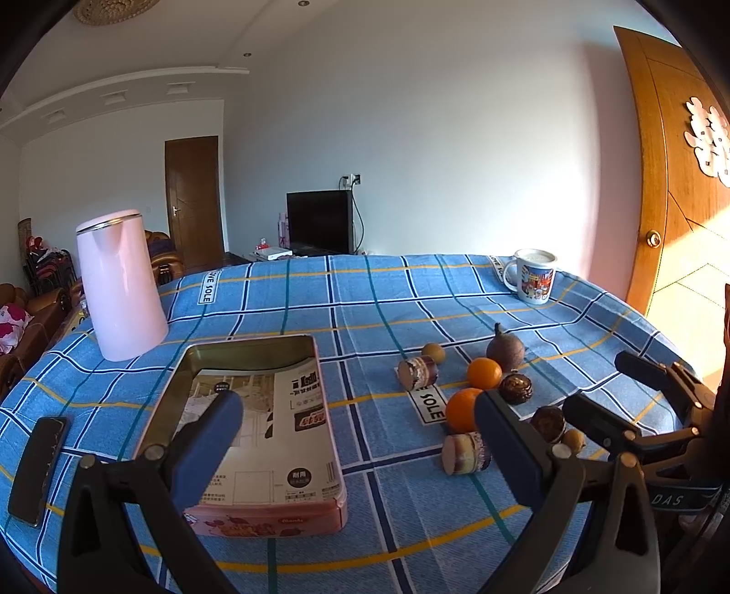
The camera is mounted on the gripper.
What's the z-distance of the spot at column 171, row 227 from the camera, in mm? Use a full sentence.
The z-distance from the camera to the spot at column 171, row 227 is 3360 mm.

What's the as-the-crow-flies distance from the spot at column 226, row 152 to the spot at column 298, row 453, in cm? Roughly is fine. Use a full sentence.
From the spot at column 226, row 152 to the spot at column 298, row 453 it is 447 cm.

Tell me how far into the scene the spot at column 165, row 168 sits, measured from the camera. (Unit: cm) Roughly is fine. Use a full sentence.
The spot at column 165, row 168 appears at a camera distance of 296 cm.

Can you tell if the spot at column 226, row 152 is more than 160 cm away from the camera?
Yep.

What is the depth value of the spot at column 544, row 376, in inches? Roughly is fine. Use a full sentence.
Along the camera's viewing axis, the spot at column 544, row 376 is 11 in out.

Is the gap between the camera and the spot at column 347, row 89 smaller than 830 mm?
Nope.

